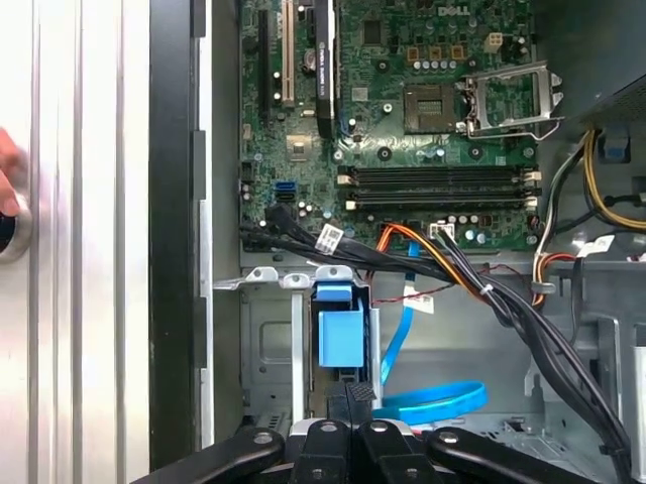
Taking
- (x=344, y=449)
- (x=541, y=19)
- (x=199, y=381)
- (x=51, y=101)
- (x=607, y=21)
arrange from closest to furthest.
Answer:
(x=344, y=449)
(x=199, y=381)
(x=607, y=21)
(x=541, y=19)
(x=51, y=101)

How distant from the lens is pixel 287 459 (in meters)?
0.106

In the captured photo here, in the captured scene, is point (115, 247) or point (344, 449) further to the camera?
point (115, 247)

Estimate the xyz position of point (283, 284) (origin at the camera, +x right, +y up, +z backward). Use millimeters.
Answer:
(-18, -18, -189)

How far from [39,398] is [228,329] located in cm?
20.1

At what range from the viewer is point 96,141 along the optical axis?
14.24 inches

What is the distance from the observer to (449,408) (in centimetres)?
19.3

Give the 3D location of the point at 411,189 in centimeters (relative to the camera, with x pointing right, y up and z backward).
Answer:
(7.3, 4.7, -32.4)

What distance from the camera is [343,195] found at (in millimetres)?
320

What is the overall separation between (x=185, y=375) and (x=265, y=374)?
17.7cm

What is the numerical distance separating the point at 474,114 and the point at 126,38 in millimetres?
318

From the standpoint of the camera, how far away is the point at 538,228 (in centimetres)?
32.2

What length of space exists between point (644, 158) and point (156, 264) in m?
0.388

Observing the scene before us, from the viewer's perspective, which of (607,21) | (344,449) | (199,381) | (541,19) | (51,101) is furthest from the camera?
(51,101)

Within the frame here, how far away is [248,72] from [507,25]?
220 millimetres

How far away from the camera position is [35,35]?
368 millimetres

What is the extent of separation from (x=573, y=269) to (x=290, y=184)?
214 mm

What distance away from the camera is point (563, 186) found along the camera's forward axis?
0.334m

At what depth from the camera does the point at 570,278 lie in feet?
0.893

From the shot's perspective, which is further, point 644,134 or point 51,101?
point 51,101

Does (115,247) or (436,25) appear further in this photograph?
(115,247)

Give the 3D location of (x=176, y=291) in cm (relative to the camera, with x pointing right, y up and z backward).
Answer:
(-6.3, -2.0, -17.5)

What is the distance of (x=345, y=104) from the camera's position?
335mm
